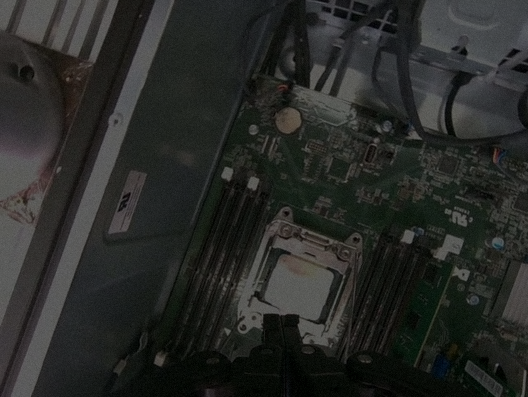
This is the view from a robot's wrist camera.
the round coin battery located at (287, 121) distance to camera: 247 millimeters
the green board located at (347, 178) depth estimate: 247 millimeters
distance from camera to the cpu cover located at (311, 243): 243 millimeters
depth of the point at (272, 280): 243 millimeters
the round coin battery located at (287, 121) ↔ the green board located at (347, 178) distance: 63 millimeters
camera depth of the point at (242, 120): 257 millimeters
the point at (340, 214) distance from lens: 247 millimeters
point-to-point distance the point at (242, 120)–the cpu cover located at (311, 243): 109 millimeters
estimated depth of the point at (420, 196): 241 millimeters
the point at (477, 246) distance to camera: 236 millimeters
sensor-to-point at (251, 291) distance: 250 millimeters
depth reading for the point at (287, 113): 247 millimeters
